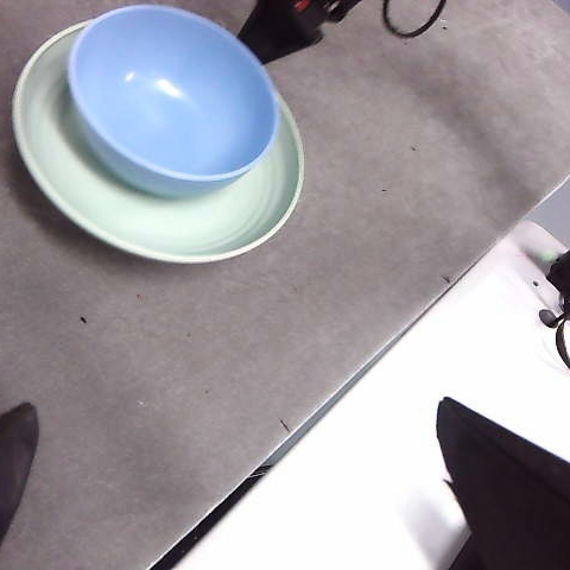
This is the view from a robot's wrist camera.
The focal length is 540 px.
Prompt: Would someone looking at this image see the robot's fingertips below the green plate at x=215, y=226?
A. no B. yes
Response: B. yes

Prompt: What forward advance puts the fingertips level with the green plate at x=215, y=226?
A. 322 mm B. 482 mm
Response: A. 322 mm

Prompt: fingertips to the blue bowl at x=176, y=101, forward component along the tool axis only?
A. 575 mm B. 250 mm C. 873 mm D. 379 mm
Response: D. 379 mm

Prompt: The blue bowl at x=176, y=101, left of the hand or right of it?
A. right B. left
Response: B. left

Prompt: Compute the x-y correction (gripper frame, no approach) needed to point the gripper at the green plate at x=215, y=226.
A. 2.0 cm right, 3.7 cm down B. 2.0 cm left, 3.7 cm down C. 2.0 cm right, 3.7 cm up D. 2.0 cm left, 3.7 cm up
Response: B. 2.0 cm left, 3.7 cm down

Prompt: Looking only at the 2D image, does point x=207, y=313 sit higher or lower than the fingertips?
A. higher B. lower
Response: A. higher

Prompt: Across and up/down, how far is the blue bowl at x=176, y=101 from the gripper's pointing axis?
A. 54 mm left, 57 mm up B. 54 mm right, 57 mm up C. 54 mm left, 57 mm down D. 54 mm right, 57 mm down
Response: A. 54 mm left, 57 mm up

